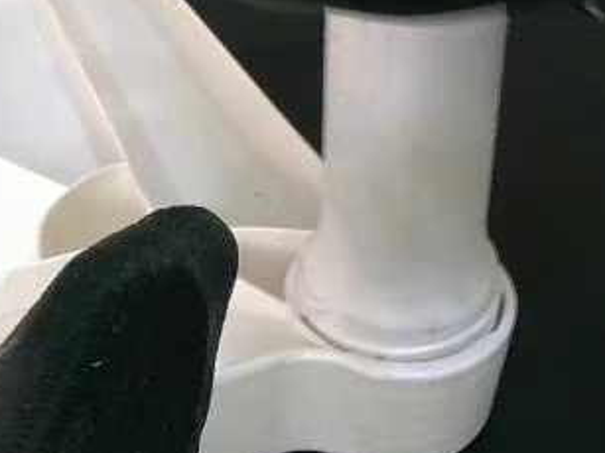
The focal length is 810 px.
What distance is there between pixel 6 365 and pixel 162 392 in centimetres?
1.6

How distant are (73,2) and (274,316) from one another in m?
0.283

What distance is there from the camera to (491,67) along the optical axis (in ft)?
0.557

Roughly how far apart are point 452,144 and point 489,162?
0.017m

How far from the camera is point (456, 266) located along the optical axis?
7.61 inches

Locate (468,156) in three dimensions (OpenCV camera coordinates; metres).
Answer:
(0.037, -0.015, 0.177)

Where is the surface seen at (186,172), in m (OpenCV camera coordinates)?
(-0.042, -0.020, 0.306)

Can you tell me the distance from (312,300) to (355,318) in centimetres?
1.3

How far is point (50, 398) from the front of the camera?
6.7 cm

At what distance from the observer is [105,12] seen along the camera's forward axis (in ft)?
1.377

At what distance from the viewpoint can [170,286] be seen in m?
0.084

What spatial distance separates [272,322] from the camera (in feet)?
0.687

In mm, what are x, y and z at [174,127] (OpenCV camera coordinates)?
(-50, -40, 331)

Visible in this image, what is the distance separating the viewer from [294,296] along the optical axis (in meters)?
0.210

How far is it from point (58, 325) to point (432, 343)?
0.448 feet

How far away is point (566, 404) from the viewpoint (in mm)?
237

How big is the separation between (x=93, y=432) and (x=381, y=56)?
11.3 centimetres

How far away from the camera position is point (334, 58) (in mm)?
175
